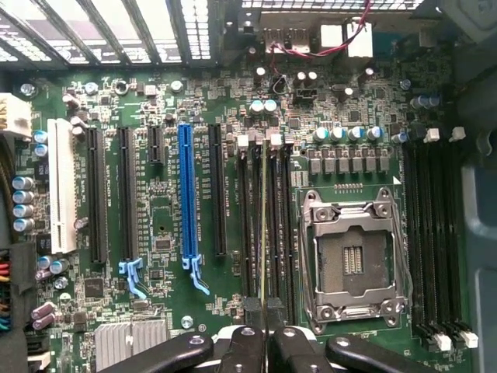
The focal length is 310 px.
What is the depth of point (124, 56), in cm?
20.0
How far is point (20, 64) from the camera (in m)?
0.201
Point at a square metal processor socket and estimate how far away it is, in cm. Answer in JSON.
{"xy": [352, 260], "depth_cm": 22.4}
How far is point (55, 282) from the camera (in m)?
0.205
